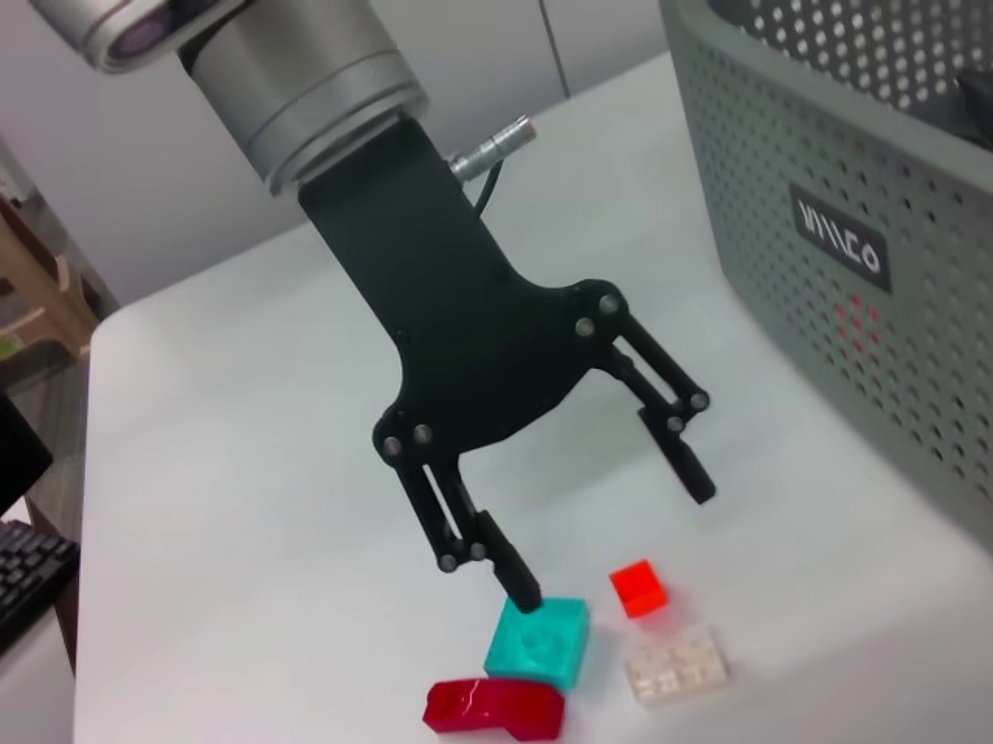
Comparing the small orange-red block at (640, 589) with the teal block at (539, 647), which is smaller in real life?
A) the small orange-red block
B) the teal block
A

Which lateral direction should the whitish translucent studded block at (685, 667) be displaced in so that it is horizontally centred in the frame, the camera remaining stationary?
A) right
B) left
B

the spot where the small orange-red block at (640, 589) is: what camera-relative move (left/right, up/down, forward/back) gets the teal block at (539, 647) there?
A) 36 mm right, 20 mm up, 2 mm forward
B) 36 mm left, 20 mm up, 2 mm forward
A

